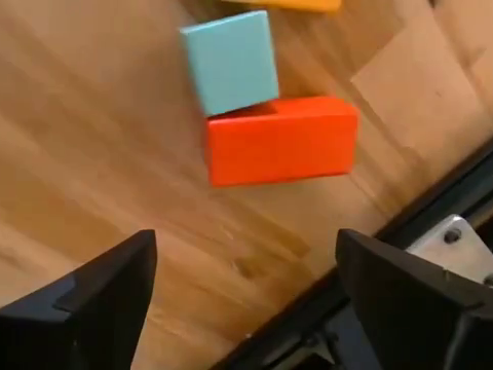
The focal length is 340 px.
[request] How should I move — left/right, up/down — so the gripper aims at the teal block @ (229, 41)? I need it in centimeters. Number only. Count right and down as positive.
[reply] [-0.7, -6.2]
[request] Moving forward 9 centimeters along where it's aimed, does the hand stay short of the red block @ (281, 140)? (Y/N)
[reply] N.
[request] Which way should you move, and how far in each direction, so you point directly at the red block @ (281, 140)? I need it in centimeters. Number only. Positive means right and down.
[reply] [1.4, -2.5]
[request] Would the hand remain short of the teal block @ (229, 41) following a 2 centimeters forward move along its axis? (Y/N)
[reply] Y.
